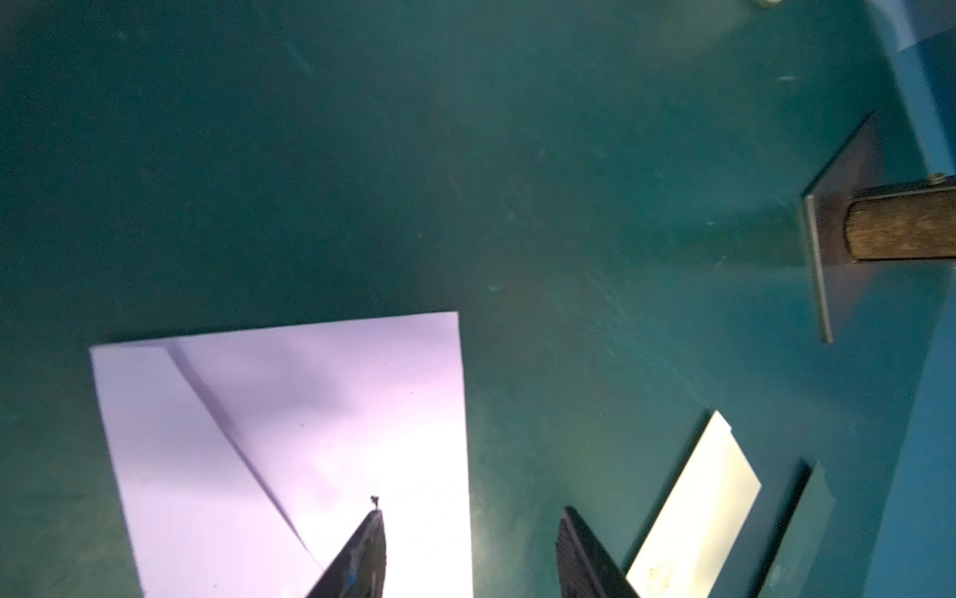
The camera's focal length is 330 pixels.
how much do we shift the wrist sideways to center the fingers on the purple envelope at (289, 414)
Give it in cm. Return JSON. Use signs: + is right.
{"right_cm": -6.4}
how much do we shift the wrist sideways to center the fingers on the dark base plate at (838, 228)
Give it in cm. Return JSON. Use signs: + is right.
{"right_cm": 31.7}
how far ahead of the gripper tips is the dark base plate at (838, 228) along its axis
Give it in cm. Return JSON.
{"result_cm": 23.0}
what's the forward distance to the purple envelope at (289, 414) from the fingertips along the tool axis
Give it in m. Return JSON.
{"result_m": 0.028}
